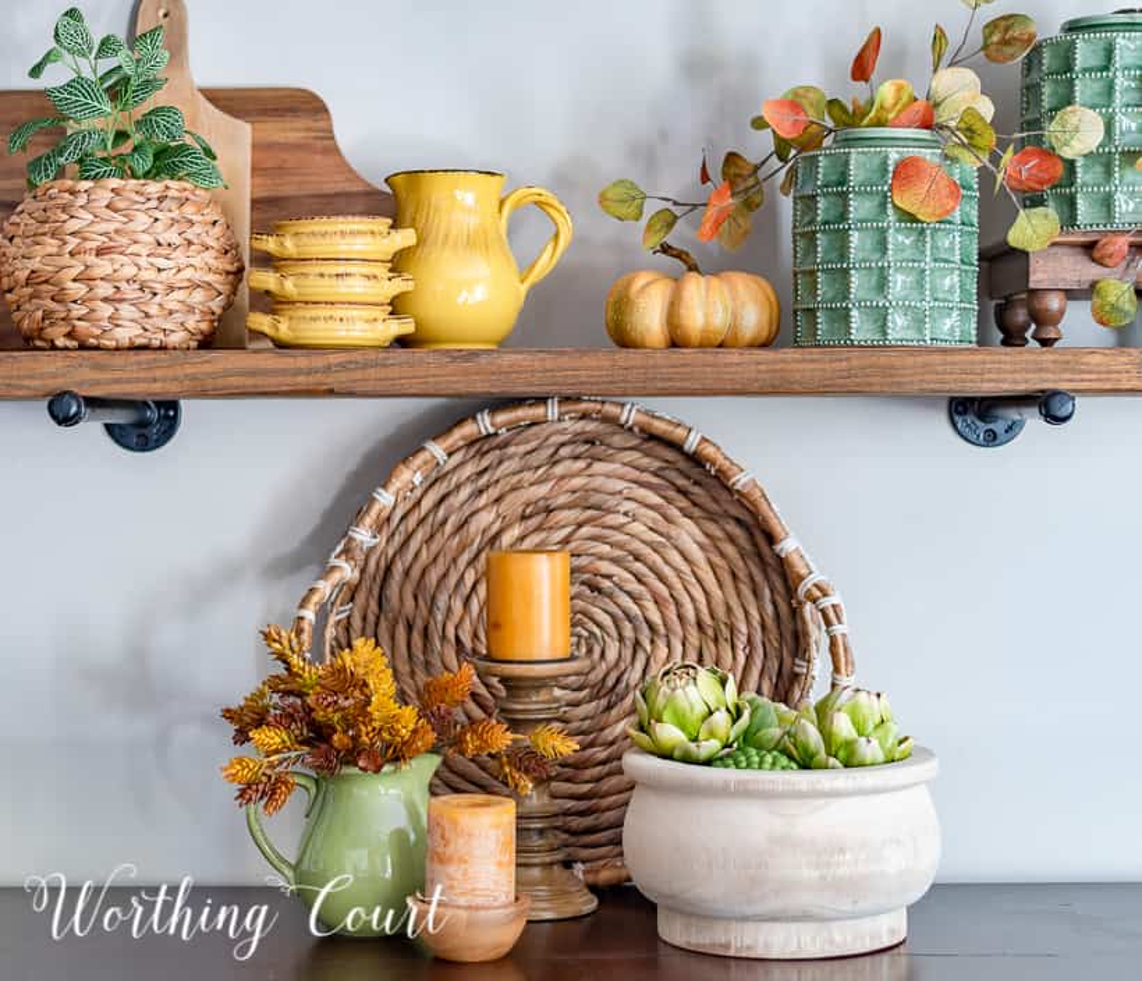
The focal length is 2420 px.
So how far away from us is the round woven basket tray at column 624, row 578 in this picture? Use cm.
221.9 centimeters
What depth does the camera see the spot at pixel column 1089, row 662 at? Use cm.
225.1 centimeters
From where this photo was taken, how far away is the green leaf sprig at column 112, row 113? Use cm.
204.2 centimeters
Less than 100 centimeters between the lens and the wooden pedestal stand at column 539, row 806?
no
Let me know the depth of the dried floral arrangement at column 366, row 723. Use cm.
200.1 centimeters
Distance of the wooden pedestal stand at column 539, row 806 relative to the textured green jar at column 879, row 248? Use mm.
559 millimeters
